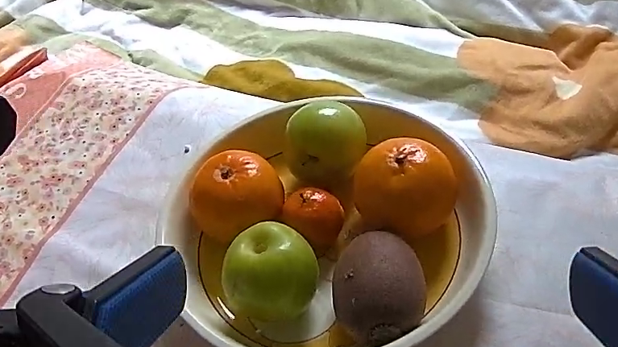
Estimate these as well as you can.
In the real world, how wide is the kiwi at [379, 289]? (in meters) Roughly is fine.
Probably around 0.05 m.
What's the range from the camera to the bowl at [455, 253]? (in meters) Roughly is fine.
It's about 0.34 m away.
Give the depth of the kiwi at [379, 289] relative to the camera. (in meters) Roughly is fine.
The kiwi at [379, 289] sits about 0.29 m away.
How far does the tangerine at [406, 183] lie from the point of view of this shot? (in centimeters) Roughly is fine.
Roughly 33 cm from the viewpoint.
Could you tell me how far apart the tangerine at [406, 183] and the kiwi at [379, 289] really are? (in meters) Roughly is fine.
~0.06 m
